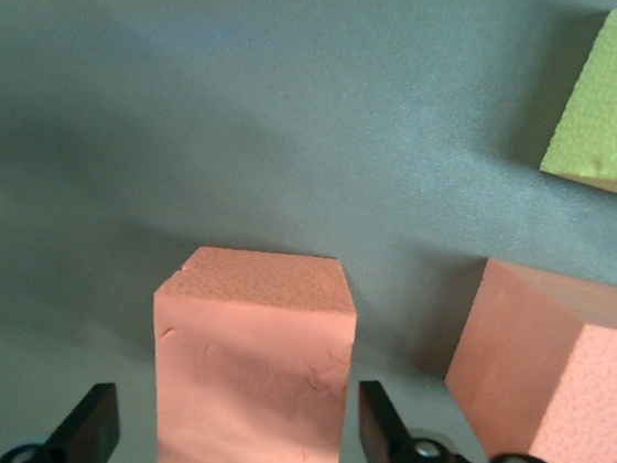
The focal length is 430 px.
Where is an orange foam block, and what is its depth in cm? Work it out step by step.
Pixel: (256, 326)
Edges: (156, 354), (347, 376)
Apparent size = sqrt((347 - 156)**2 + (376 - 354)**2) = 192 px
Real size ~ 5.5 cm
Depth = focal length * real size / apparent size = 430 * 5.5 / 192 = 12.3 cm
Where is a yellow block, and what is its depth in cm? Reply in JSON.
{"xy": [581, 154], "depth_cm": 14.0}
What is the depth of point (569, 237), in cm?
16.7
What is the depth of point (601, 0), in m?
0.149
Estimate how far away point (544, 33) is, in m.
0.153
